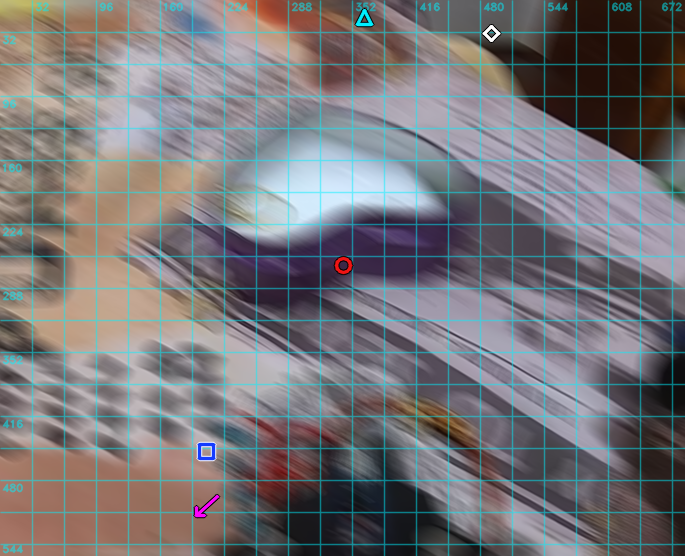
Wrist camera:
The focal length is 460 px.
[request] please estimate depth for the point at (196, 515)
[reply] Approx. 11.0 cm
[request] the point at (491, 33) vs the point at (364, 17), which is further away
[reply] The point at (491, 33)
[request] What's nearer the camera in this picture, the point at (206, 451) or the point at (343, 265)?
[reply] The point at (206, 451)
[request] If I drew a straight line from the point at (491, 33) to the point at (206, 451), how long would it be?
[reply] Approx. 217.9 cm
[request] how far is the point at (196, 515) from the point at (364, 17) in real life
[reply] Approx. 57.9 cm
